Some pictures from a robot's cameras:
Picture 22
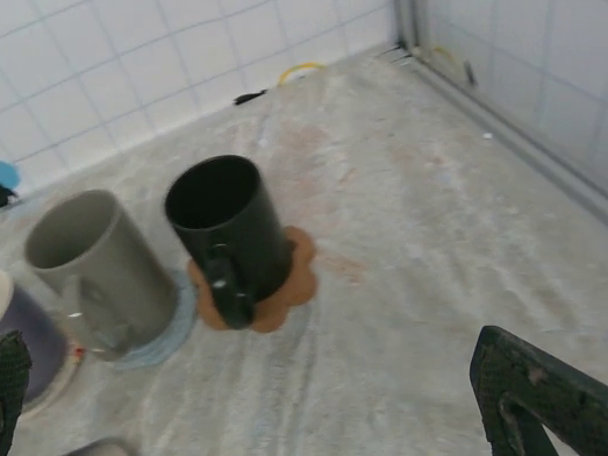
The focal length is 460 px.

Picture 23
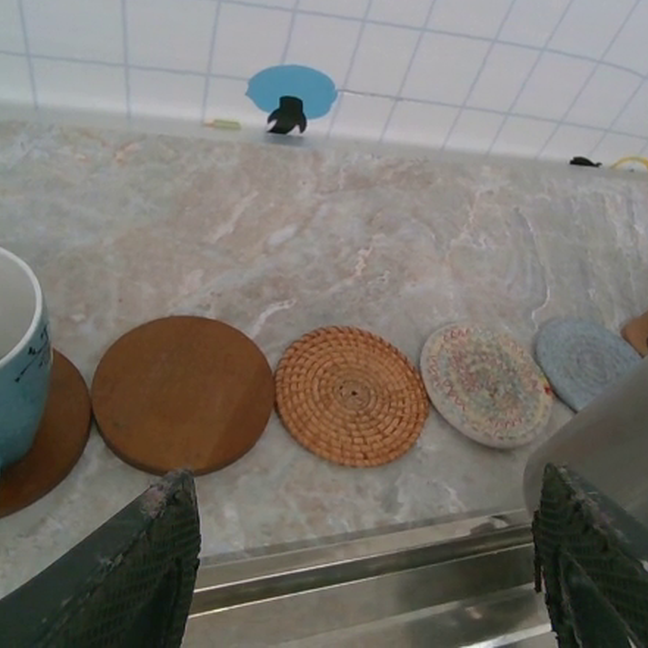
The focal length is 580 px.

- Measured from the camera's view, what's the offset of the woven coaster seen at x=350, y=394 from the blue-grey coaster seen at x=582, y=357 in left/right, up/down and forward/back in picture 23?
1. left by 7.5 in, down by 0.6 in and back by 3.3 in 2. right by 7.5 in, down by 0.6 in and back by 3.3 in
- 1
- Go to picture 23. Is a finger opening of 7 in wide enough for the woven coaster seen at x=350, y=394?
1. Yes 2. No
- 1
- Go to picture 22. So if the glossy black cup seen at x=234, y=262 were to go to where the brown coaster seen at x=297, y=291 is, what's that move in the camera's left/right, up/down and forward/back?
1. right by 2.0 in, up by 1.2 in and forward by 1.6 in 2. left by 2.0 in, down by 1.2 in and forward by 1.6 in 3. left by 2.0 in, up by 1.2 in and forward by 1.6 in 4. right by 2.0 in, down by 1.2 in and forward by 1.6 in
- 4
